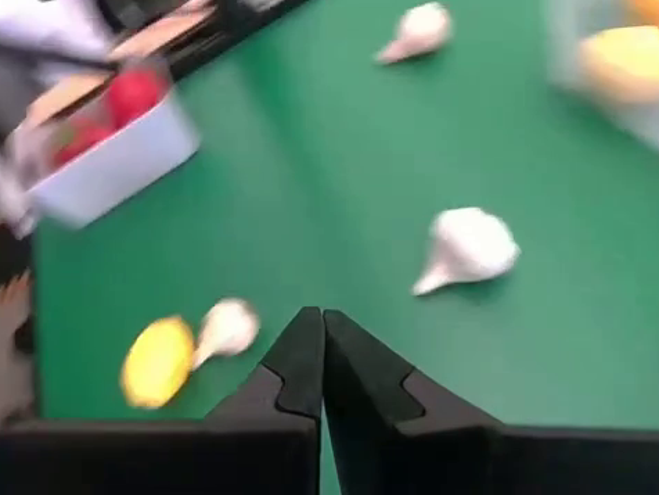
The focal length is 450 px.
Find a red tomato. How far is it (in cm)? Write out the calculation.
Position in the image: (134, 93)
Edges: (109, 108), (160, 77)
Span in pixels = √((160 − 109)² + (108 − 77)²) = 60 px
Actual span ≈ 6.2 cm
Depth = focal length × actual span ÷ span in pixels = 450 × 6.2 ÷ 60 = 46.5 cm
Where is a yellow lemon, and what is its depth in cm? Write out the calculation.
Position in the image: (157, 368)
Edges: (137, 405), (180, 319)
Span in pixels = √((180 − 137)² + (405 − 319)²) = 96 px
Actual span ≈ 7.5 cm
Depth = focal length × actual span ÷ span in pixels = 450 × 7.5 ÷ 96 = 35.2 cm
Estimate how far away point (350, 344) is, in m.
0.084
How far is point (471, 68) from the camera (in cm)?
44.0
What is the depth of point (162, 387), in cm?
34.8
